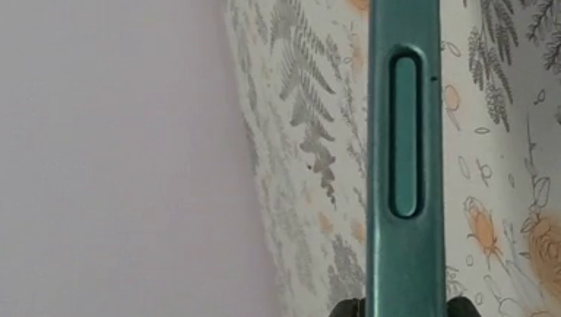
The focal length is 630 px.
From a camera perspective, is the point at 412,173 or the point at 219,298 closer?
the point at 412,173

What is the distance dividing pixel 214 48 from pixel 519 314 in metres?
0.38

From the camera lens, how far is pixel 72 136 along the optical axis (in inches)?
20.47

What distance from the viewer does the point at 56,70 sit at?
1.636 ft

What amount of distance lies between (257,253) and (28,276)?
18.8 cm

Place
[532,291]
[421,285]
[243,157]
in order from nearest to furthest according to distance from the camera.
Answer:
1. [421,285]
2. [532,291]
3. [243,157]

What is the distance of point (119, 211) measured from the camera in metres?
0.56

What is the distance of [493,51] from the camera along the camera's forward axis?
18.3cm

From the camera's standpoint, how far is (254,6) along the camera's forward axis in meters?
0.42

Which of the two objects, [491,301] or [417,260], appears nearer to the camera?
[417,260]

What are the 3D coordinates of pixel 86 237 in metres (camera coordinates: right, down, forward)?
(-0.153, 0.062, 0.554)

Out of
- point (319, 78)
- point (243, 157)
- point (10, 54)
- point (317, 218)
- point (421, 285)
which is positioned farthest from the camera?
point (243, 157)

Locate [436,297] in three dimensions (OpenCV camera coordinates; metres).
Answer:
(0.016, 0.015, 0.066)

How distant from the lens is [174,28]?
516 mm

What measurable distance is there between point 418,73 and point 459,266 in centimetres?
19.0

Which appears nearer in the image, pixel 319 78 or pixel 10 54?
pixel 319 78

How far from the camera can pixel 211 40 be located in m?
0.53

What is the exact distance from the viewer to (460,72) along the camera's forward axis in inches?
7.98

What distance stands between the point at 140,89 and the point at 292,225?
0.536 ft

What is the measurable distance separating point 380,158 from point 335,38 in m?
0.24

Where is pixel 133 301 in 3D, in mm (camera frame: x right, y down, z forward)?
(-123, 122, 589)

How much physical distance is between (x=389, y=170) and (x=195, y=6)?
468 mm

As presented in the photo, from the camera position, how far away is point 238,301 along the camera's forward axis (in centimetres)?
62.7
